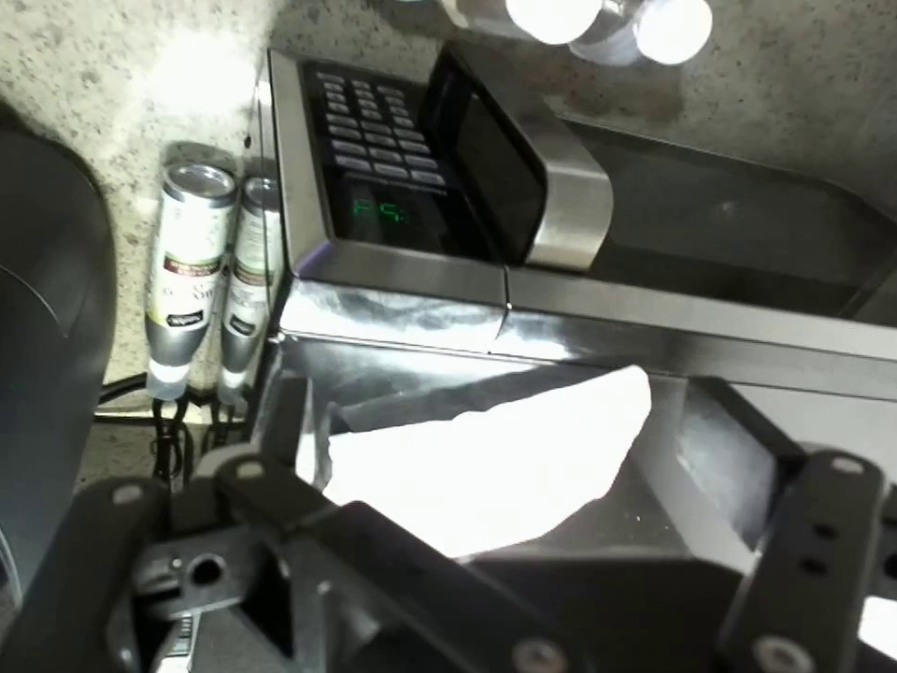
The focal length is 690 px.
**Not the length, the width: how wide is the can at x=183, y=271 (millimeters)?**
54mm.

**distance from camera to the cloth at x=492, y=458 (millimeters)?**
334mm.

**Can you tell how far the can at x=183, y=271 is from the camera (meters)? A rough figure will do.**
0.51m.

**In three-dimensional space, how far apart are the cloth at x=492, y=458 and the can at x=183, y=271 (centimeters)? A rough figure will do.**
29cm.

